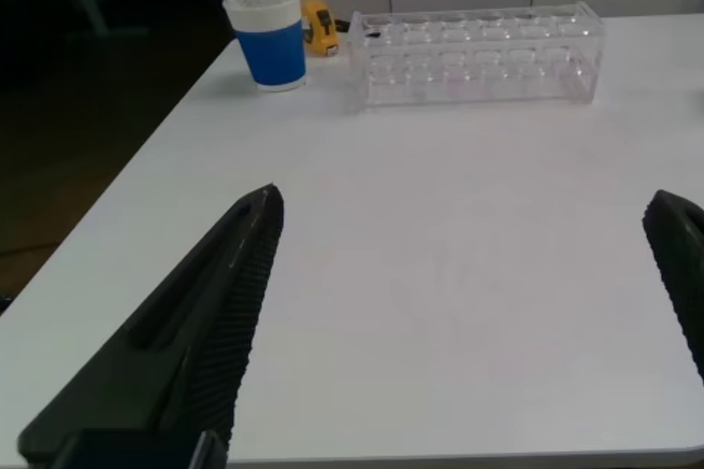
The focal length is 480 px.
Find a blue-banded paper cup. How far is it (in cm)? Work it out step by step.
Pixel: (266, 18)
Edge pixels: (243, 49), (301, 30)
Size in pixels = √((301 - 243)² + (49 - 30)²) = 61 px
Real size ≈ 6.1 cm
Depth = focal length × real size / size in pixels = 480 × 6.1 / 61 = 48.0 cm
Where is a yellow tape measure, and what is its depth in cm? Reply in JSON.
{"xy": [321, 38], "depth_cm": 58.1}
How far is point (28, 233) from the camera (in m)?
1.54
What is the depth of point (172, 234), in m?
0.34
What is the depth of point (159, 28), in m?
2.96
